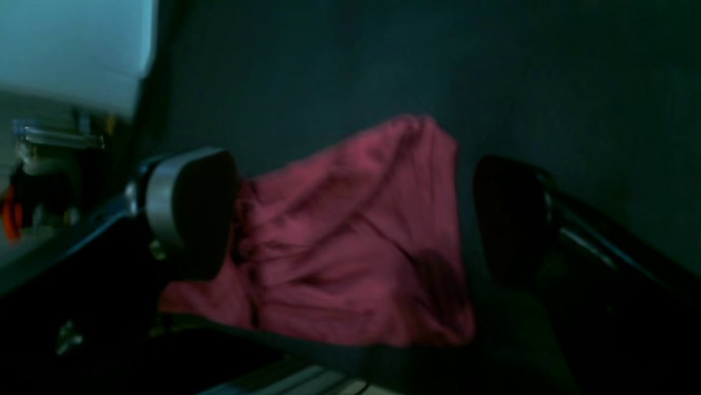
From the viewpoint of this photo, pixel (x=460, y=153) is 20 cm away.
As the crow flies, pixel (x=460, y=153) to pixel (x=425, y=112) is 4 cm.
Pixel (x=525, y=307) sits 17 cm from the camera.
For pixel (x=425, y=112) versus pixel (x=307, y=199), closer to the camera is pixel (x=425, y=112).
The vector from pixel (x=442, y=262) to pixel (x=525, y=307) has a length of 5 cm.
